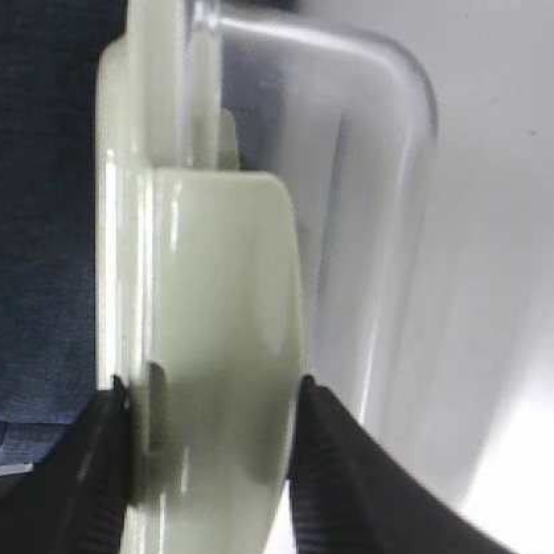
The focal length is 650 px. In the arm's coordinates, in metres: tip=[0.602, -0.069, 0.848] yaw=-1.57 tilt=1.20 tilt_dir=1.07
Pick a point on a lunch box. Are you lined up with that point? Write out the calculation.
Lunch box: at (214, 331)
Where the gripper would land, going straight down: (473, 407)
Offset right in the picture ≈ 0.017 m, ignoring height (the point only appears left of the landing spot because of the viewpoint)
Offset up in the picture ≈ 0.019 m
Picture right, in the arm's axes = (cos(yaw), sin(yaw)) = (cos(-1.57), sin(-1.57)) = (0.001, -1.000)
Picture up, in the arm's axes = (-sin(yaw), cos(yaw)) = (1.000, 0.001)
Move = offset right × picture right + offset up × picture up = 0.017 × (0.001, -1.000) + 0.019 × (1.000, 0.001) = (0.019, -0.017) m
New position = tip + move = (0.602, -0.069) + (0.019, -0.017) = (0.621, -0.086) m
Length of the move = √(0.019² + (-0.017)²) = 0.025 m
Lined up (within 0.02 m)? 0.025 ≥ 0.02, so no
